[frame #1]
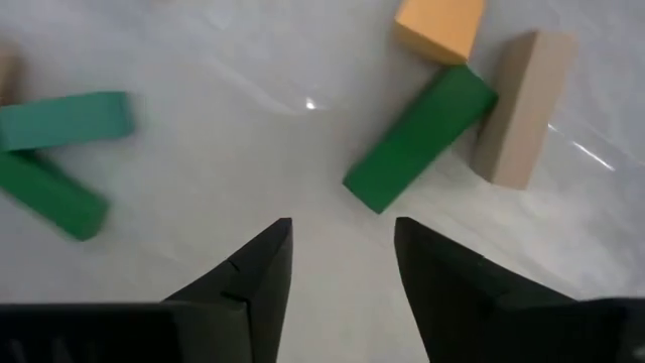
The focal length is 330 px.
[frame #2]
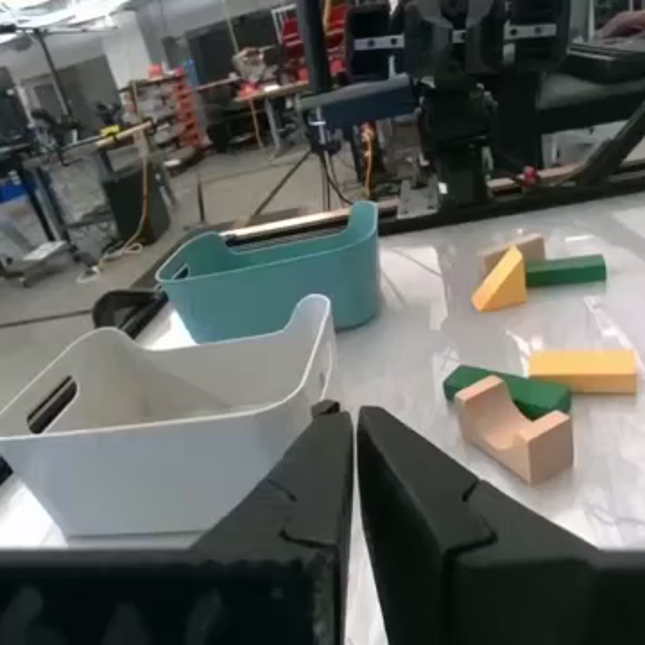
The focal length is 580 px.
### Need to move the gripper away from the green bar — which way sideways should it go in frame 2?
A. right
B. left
B

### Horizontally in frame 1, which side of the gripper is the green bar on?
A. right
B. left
B

